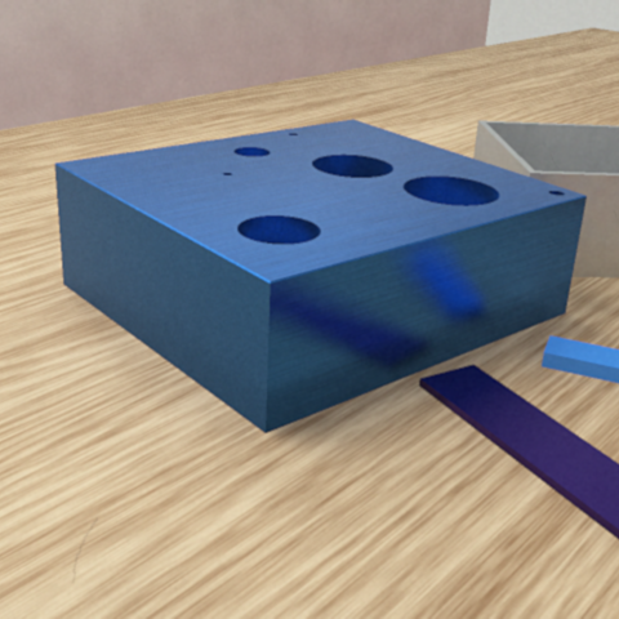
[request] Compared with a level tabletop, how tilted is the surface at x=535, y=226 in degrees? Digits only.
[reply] 90
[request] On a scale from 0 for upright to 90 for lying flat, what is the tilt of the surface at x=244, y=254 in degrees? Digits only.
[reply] 90
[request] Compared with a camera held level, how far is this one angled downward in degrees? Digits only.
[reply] 25
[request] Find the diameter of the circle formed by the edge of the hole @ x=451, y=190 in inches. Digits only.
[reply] 1.6
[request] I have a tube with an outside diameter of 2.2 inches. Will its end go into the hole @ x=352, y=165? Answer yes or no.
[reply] No
